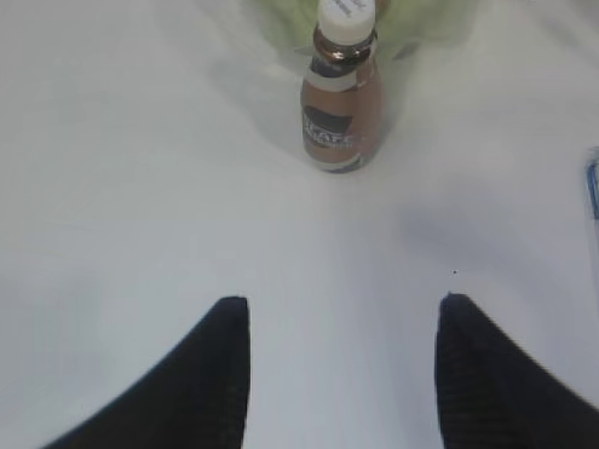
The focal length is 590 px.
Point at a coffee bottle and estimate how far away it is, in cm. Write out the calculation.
Location: (341, 85)
Opposite edges: (305, 77), (379, 77)
Apparent span = 379 - 305 = 74 px
True span ≈ 4.7 cm
Depth = focal length * true span / apparent span = 590 * 4.7 / 74 = 37.5 cm
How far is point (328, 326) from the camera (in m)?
0.42
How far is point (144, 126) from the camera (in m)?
0.48
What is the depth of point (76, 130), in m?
0.48
